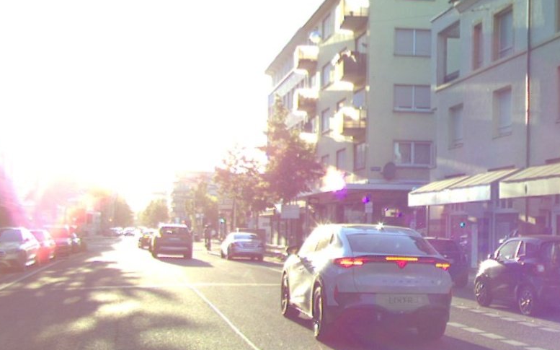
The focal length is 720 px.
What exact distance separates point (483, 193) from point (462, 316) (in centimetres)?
1482

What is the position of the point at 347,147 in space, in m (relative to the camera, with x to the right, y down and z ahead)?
(4.16, -1.63, 43.73)

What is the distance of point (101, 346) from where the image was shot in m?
9.96

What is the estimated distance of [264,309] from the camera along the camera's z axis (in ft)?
45.7

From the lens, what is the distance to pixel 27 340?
423 inches

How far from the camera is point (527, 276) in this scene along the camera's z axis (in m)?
13.3

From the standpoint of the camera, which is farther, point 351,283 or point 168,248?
point 168,248

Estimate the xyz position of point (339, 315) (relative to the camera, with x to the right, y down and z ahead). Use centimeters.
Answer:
(75, 167, 878)

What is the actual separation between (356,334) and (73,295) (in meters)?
11.0

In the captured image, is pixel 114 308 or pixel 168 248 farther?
pixel 168 248

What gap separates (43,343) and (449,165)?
21005 mm

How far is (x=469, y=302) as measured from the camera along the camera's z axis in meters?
8.90

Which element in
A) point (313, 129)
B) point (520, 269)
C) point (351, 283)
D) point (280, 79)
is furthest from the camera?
point (280, 79)

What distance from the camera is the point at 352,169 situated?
42712 mm

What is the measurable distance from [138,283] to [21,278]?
17.2 feet

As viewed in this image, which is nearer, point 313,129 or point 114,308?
point 114,308

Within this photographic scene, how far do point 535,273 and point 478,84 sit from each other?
1442 cm

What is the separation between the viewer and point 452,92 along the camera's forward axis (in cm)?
2853

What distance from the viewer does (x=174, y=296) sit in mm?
16631

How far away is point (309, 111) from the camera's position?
5226cm

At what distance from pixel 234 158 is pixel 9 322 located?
49.0 metres

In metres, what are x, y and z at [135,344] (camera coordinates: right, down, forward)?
(-1.84, 2.18, 9.96)

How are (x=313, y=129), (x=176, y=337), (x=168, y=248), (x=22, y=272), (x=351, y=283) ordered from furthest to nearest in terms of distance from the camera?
(x=313, y=129)
(x=168, y=248)
(x=22, y=272)
(x=176, y=337)
(x=351, y=283)
